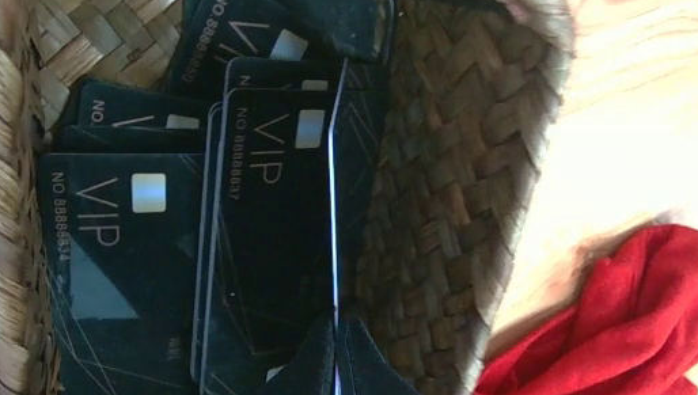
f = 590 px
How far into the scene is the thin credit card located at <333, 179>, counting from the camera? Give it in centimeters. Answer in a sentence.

The estimated depth of the thin credit card located at <333, 179> from the camera is 16.5 centimetres.

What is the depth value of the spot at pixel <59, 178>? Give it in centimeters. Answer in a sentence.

The camera sees the spot at pixel <59, 178> at a depth of 14.5 centimetres.

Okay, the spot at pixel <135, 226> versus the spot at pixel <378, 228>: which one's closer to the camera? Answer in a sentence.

Of the spot at pixel <378, 228> and the spot at pixel <135, 226>, the one nearer the lens is the spot at pixel <135, 226>.

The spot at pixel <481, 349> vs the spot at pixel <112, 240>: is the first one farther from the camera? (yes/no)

no

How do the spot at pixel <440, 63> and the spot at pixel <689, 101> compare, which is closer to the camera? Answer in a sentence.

Between the spot at pixel <440, 63> and the spot at pixel <689, 101>, the one more in the foreground is the spot at pixel <440, 63>.

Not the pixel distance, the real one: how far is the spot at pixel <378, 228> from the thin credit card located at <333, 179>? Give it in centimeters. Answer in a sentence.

As the crow flies, the spot at pixel <378, 228> to the thin credit card located at <333, 179> is 2.7 centimetres.

